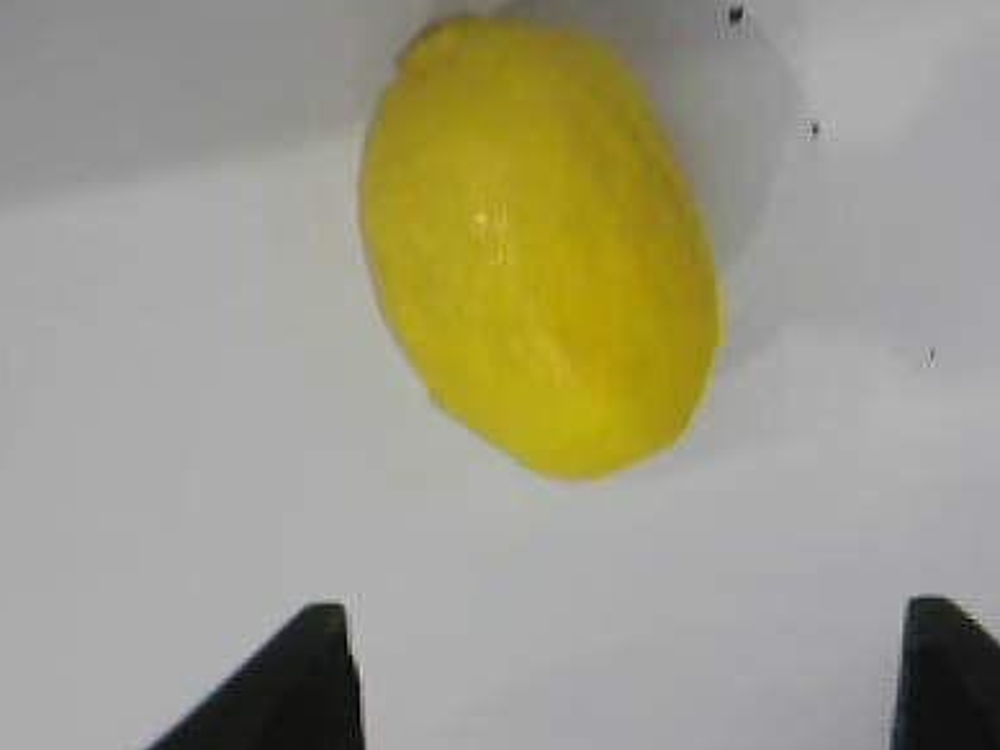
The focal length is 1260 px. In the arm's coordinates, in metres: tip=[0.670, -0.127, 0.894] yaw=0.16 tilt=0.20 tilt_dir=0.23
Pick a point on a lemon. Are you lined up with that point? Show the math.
Lemon: at (538, 252)
Where the gripper would land: (524, 421)
Gap right in the image ≈ 0.003 m
Gap up in the image ≈ 0.024 m
Image right, in the arm's axes = (cos(yaw), sin(yaw)) = (cos(0.16), sin(0.16)) = (0.987, 0.159)
Image up, in the arm's axes = (-sin(yaw), cos(yaw)) = (-0.159, 0.987)
Move = gap right × image right + gap up × image up = 0.003 × (0.987, 0.159) + 0.024 × (-0.159, 0.987) = (-0.001, 0.024) m
Target = tip + move = (0.670, -0.127) + (-0.001, 0.024) = (0.669, -0.103) m
Length of the move = √((-0.001)² + 0.024²) = 0.024 m
Lined up (within 0.02 m)? 0.024 ≥ 0.02, so no
